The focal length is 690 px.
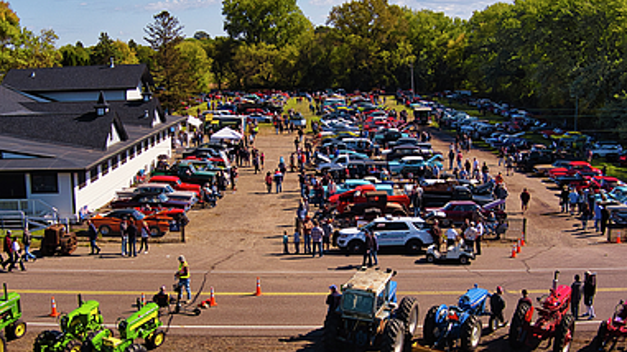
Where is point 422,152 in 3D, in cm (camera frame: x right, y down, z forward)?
(821, -179, 5232)

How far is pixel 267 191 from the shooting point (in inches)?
1745

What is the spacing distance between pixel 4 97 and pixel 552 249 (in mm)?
42316

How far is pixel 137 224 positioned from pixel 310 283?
11011mm

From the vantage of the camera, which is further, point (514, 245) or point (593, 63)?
point (593, 63)

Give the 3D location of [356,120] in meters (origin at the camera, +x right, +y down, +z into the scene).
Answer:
(4.70, -6.05, 76.19)

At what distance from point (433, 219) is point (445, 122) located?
46.7 metres

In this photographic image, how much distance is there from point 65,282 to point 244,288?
6.57 m

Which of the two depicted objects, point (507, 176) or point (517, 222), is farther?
point (507, 176)

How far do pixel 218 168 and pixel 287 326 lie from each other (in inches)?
1148

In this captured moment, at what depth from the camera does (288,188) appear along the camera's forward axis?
4529cm

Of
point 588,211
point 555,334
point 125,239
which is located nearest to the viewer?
point 555,334

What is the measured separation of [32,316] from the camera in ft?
67.4

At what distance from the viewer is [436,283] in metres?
23.9

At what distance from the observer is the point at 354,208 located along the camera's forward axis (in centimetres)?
3479

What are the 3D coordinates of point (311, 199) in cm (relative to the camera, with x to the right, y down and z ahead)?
(-10, 141, 4020)

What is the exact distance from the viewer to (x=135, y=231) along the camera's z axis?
2886 cm

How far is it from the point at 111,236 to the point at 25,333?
43.5 feet

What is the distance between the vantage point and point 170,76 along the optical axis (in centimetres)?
7606

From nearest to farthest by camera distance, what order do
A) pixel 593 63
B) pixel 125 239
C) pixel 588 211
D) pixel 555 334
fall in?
pixel 555 334
pixel 125 239
pixel 588 211
pixel 593 63

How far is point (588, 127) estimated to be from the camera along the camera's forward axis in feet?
234

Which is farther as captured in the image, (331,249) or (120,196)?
(120,196)

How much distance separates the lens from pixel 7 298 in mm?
18274
